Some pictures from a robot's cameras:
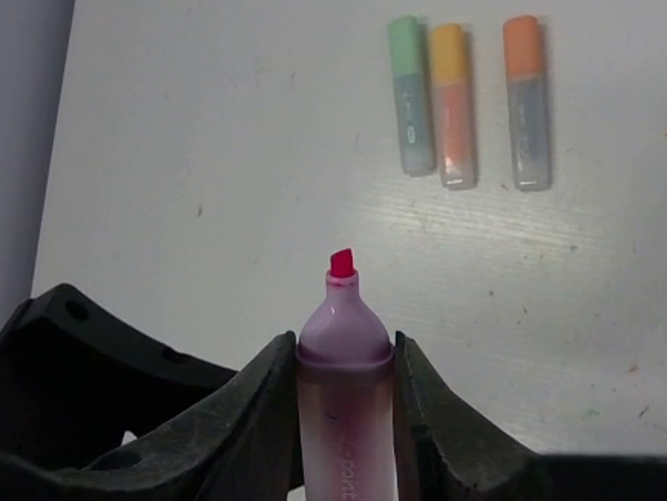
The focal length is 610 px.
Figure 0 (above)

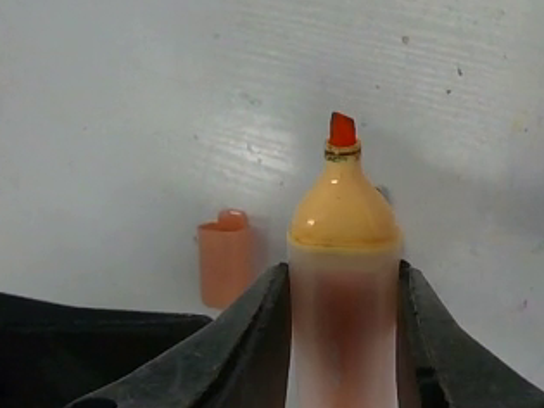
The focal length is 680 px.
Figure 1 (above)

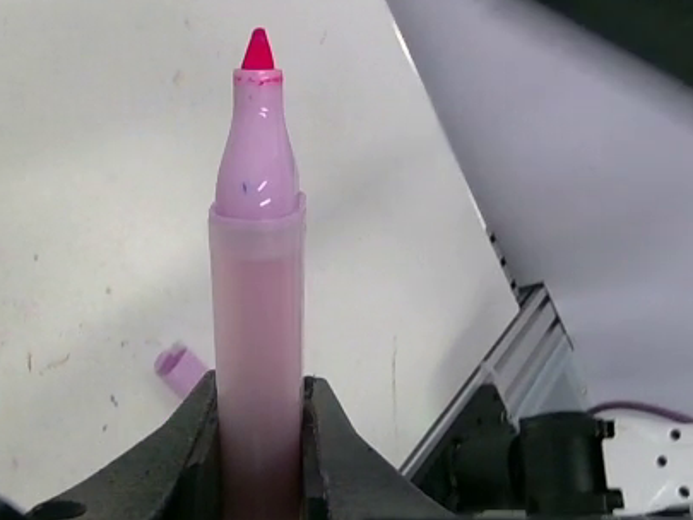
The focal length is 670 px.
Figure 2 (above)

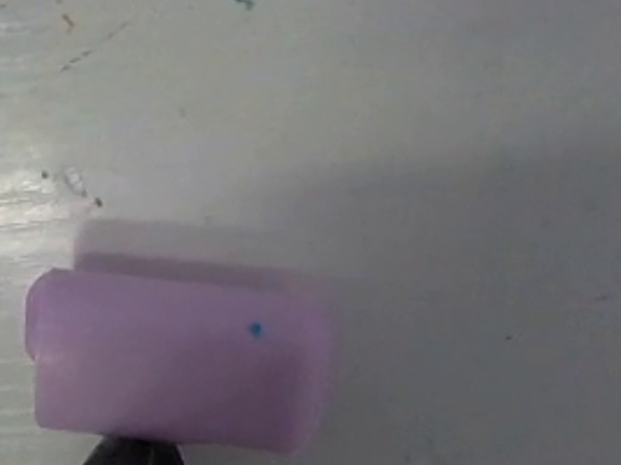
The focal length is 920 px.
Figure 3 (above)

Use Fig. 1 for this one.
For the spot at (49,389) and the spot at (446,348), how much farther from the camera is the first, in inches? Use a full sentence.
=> The difference in camera distance, the spot at (49,389) minus the spot at (446,348), is 4.4 inches.
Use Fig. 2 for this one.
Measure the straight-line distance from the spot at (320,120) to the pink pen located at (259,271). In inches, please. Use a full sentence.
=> The vector from the spot at (320,120) to the pink pen located at (259,271) has a length of 18.8 inches.
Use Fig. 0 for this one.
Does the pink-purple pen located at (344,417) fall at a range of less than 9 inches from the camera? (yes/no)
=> Yes.
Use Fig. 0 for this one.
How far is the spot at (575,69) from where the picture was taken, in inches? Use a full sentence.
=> The depth of the spot at (575,69) is 15.9 inches.
